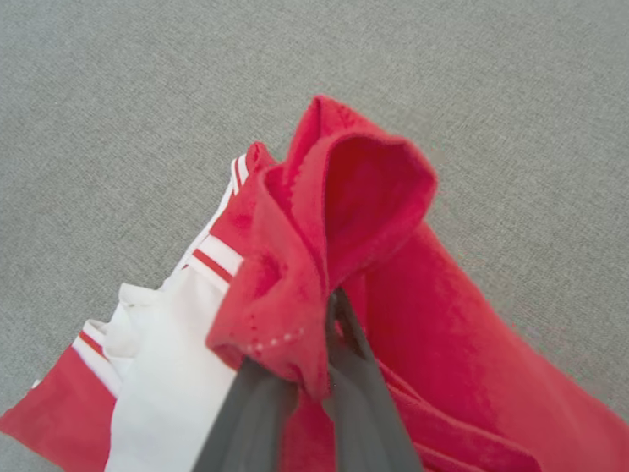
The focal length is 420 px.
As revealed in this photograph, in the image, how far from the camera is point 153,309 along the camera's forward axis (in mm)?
162

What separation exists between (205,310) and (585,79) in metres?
0.228

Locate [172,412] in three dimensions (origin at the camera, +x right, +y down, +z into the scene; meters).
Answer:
(-0.051, 0.063, 0.146)

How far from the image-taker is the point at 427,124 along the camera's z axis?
0.213 metres

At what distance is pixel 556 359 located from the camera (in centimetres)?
16.5

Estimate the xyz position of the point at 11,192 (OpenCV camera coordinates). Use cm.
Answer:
(-16.8, -2.4, 23.0)

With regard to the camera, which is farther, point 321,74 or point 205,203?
point 321,74

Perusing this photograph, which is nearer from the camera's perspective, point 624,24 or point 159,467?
point 159,467

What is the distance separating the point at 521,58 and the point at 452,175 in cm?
8.9

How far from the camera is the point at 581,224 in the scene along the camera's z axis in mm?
187

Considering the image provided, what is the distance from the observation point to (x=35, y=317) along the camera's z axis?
0.673 ft

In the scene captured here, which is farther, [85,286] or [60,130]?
[60,130]

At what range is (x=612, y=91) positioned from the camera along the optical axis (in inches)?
8.61

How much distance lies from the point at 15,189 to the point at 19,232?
2.7 cm

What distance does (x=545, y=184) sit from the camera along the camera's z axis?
0.196 metres

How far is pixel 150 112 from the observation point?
0.233m

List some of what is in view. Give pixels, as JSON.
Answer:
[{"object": "garment", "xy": [458, 345]}]

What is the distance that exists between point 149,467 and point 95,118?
0.609ft
